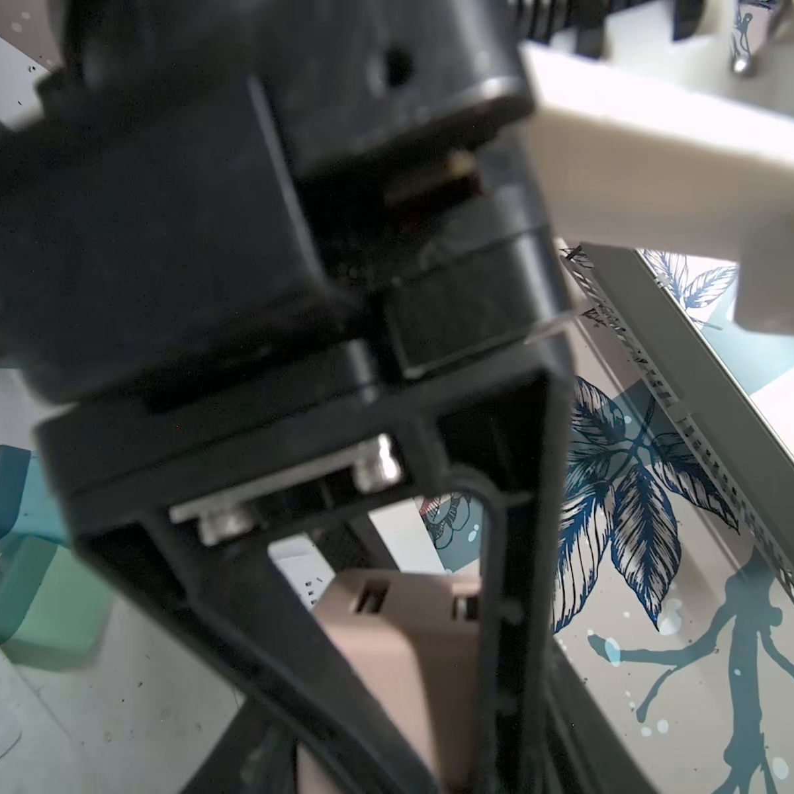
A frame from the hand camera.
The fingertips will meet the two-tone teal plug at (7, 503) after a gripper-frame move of 19 cm to the left, 5 cm down and 10 cm forward.
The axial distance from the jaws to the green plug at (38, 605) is 8 cm.
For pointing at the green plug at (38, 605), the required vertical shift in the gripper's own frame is down.
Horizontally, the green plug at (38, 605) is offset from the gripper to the left.
